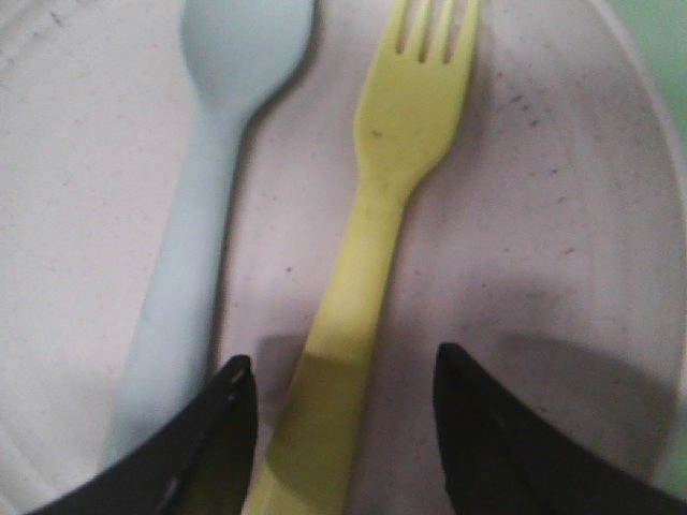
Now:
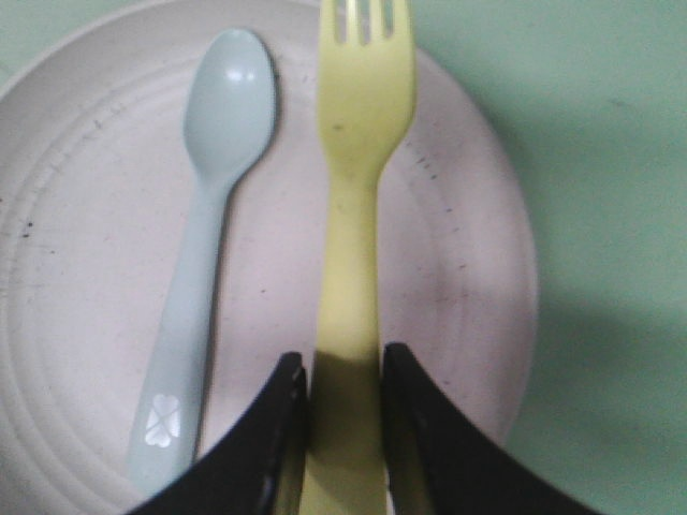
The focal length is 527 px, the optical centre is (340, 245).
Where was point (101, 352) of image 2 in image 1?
[58, 342]
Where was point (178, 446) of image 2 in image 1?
hidden
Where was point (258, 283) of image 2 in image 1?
[279, 257]
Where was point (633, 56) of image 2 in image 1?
out of view
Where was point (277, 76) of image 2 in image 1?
out of view
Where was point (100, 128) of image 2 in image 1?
[59, 24]
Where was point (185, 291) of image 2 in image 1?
[178, 264]
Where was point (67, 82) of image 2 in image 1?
out of view
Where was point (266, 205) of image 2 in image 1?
[294, 150]
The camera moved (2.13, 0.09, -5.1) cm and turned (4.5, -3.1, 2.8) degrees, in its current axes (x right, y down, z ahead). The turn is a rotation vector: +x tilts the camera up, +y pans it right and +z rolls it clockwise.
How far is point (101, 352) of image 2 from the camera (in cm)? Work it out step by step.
Match in image 1: (58, 342)
Lens distortion: small
With the camera's turn undone = (58, 342) rotated by (-4.5, 3.1, -2.8) degrees = (95, 395)
Parallax in y = 395 − 352 = 43 px
Pixels from centre = 395 − 245 = 150 px
Depth = (focal length × move down − pixels from centre × move ahead) ÷ parallax = (527 × 0.09 − 150 × (-5.1)) ÷ 43 = (47.43 − (-765)) ÷ 43 = 812.43 ÷ 43 = 18.9 cm
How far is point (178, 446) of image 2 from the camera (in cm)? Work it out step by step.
Match in image 1: hidden, so can't triangulate
Estimated depth ≈ 18.1 cm
